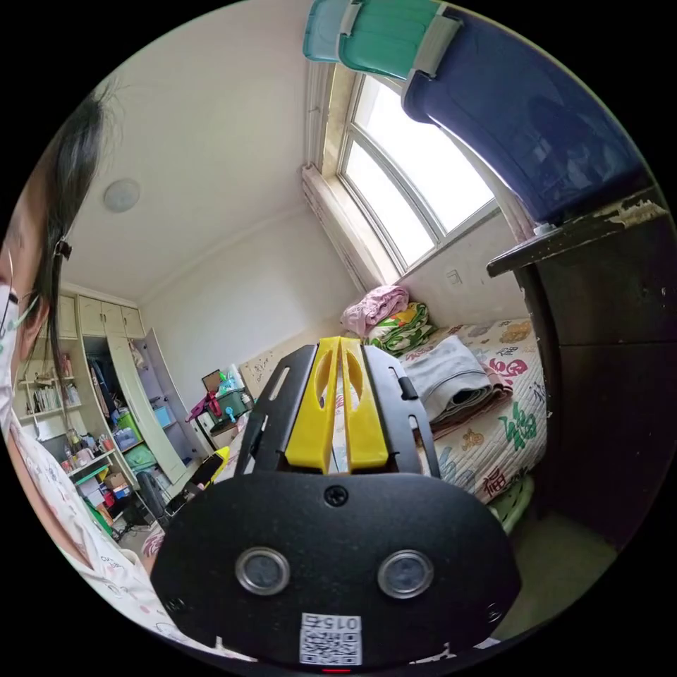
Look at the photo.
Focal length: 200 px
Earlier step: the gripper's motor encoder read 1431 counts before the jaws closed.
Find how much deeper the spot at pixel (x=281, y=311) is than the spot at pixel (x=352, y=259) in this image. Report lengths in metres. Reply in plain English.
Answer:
Along the optical axis, the spot at pixel (x=281, y=311) is offset behind the spot at pixel (x=352, y=259) by 0.42 m.
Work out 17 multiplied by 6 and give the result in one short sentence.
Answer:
17 multiplied by 6 is 102.
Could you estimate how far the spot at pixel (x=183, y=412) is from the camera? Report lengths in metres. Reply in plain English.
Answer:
The distance from the camera to the spot at pixel (x=183, y=412) is 2.67 m.
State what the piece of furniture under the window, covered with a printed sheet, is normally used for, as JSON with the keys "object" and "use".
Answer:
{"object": "bed", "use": "sleeping or resting"}
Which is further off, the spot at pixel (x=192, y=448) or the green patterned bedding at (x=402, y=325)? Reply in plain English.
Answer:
In this photo, of the spot at pixel (x=192, y=448) and the green patterned bedding at (x=402, y=325), the more distant one is the spot at pixel (x=192, y=448).
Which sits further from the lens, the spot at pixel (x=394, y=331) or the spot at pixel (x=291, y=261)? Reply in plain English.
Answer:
In terms of distance to the camera, between the spot at pixel (x=291, y=261) and the spot at pixel (x=394, y=331) the larger belongs to the spot at pixel (x=291, y=261).
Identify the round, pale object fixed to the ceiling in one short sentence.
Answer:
It is a ceiling light.
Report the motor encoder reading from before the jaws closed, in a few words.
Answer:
1431 counts
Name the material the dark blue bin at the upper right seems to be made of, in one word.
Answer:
Plastic
